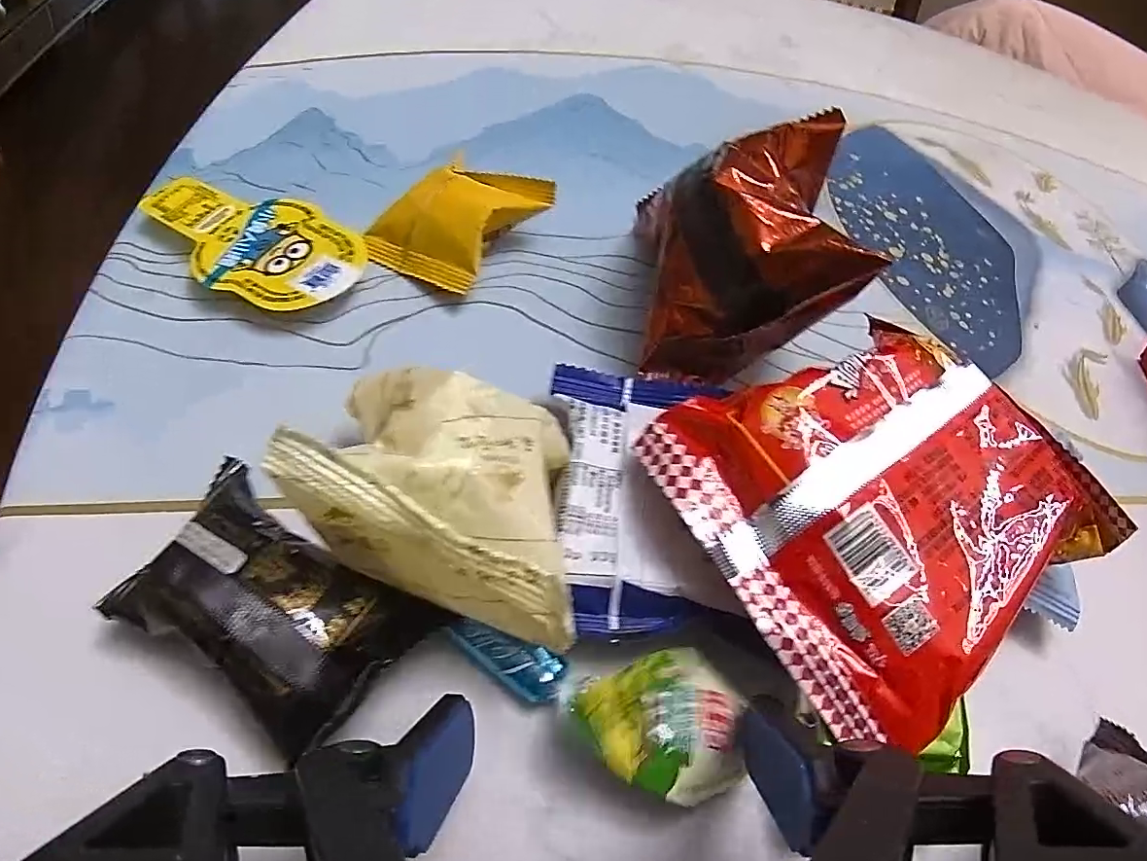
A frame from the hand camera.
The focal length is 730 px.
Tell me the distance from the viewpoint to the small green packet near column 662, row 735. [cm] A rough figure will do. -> 16
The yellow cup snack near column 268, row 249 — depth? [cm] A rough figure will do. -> 22
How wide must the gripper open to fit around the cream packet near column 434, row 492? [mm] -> 60
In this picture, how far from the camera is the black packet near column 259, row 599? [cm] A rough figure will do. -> 15
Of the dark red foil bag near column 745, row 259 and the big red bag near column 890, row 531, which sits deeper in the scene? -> dark red foil bag
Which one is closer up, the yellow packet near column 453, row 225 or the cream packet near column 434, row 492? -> cream packet
